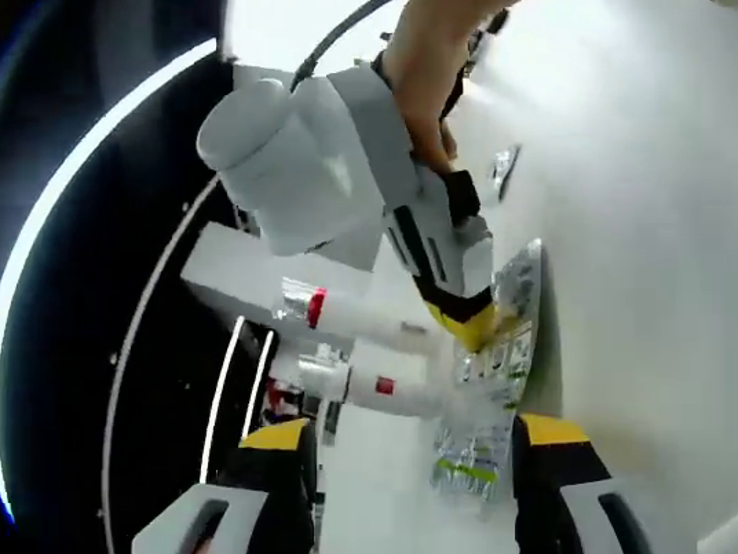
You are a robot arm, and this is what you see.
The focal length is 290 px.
I wonder if the point at (617, 137) is further away from the camera than the point at (508, 222). Answer yes or no. -> No
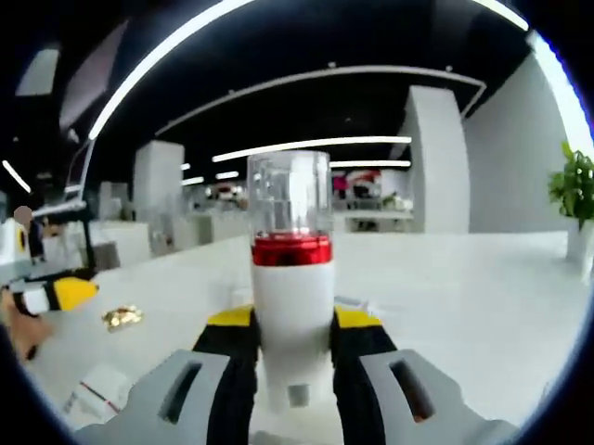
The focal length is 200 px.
I wonder if the point at (265, 187) is further away from the camera than the point at (168, 210). Answer yes or no. -> No
